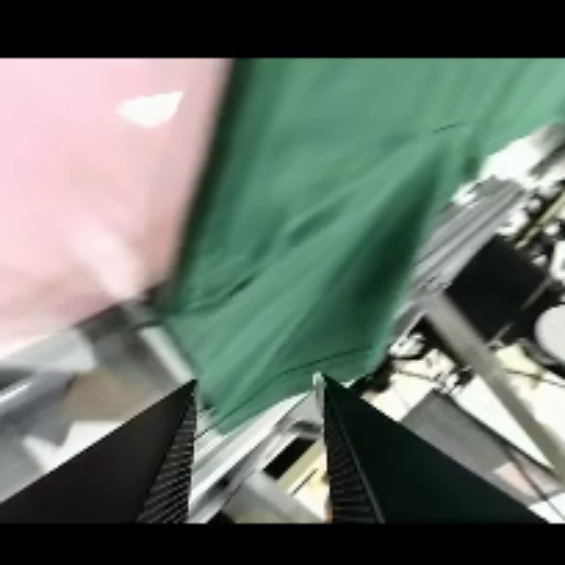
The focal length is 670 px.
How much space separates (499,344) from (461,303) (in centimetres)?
5.7

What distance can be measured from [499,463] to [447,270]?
1.117 metres

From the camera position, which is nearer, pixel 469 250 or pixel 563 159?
pixel 469 250

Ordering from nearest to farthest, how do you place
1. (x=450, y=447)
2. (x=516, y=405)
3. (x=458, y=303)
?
(x=516, y=405)
(x=458, y=303)
(x=450, y=447)

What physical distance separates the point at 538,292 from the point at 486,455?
1.014 metres

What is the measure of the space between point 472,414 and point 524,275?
975 millimetres

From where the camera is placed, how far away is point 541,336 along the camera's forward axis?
0.640 metres

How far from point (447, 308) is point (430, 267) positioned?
39 mm

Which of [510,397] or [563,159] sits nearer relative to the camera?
[510,397]

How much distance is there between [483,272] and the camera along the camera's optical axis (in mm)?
653

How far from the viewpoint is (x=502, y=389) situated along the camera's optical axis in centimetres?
48.8

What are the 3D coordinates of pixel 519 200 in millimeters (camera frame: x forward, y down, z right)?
(775, -93, 271)

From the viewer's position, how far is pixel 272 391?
357mm

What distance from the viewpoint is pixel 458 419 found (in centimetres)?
155.7

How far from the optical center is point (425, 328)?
0.706m

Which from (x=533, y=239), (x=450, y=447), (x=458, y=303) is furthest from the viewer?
(x=533, y=239)

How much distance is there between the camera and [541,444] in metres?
0.469

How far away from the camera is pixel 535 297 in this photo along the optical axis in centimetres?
64.2

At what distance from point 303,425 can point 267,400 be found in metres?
0.074

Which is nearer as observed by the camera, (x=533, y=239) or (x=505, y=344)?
(x=505, y=344)

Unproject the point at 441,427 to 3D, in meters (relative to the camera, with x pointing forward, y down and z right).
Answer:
(1.580, 0.344, 0.376)

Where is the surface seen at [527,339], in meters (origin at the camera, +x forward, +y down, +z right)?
(0.654, 0.055, 0.238)

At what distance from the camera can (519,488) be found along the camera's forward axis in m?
1.534
